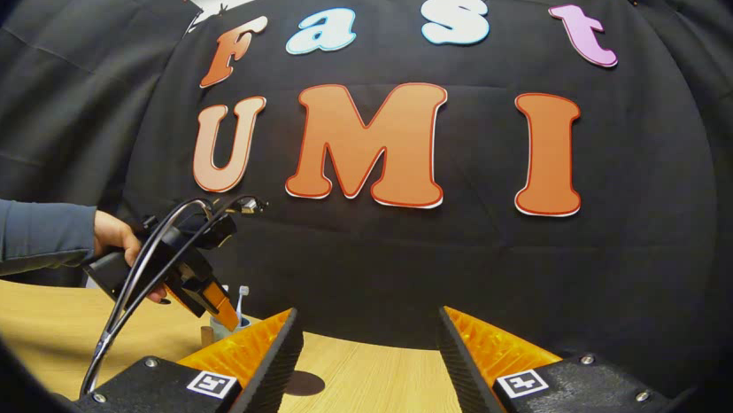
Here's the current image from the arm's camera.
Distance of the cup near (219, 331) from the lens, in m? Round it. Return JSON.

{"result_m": 0.39}

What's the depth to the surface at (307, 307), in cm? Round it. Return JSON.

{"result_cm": 67}

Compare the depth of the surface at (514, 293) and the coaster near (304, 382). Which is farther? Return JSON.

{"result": "surface at (514, 293)"}

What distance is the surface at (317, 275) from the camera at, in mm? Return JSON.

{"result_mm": 663}

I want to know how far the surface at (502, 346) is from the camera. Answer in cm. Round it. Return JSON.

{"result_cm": 10}

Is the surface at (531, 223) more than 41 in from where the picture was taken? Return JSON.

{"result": false}

